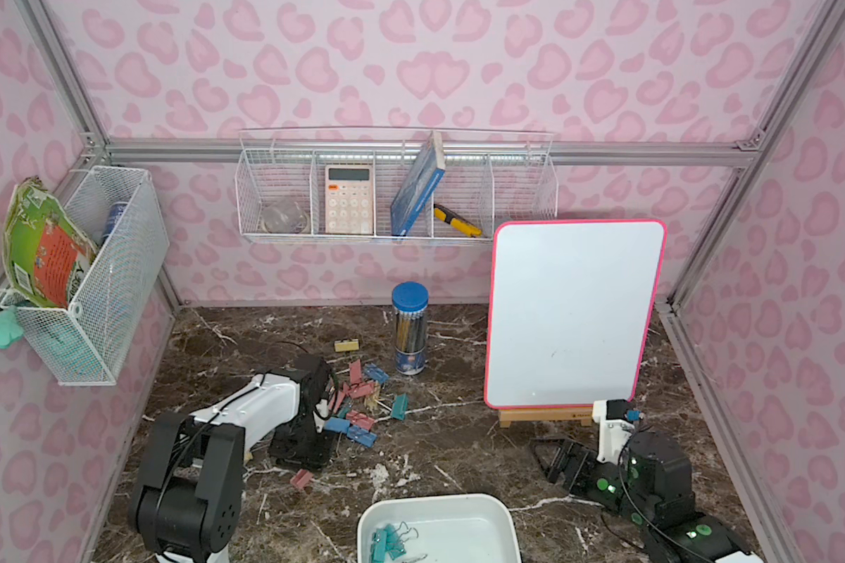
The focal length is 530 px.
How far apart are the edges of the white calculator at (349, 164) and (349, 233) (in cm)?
12.9
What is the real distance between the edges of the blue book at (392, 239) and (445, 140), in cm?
19.7
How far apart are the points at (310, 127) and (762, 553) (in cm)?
106.1
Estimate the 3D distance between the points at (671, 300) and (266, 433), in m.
1.04
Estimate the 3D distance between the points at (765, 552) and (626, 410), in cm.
40.5
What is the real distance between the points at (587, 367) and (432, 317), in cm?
38.4
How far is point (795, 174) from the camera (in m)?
0.92
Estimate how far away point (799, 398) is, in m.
0.91
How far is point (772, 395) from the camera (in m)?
0.98
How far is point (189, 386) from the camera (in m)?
1.09
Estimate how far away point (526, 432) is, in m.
1.01
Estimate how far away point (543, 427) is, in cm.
101.7
